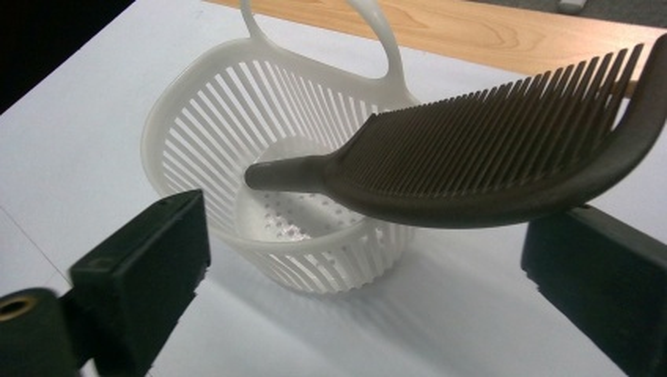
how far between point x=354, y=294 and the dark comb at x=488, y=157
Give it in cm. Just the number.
13.4
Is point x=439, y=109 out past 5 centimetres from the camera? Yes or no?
Yes.
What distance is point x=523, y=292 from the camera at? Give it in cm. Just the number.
17.8
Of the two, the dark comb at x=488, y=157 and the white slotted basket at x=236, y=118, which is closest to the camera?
dark comb
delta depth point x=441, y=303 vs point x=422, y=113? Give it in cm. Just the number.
5.8
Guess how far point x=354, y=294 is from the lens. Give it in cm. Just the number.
19.7
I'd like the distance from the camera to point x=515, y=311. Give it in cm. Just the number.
17.5
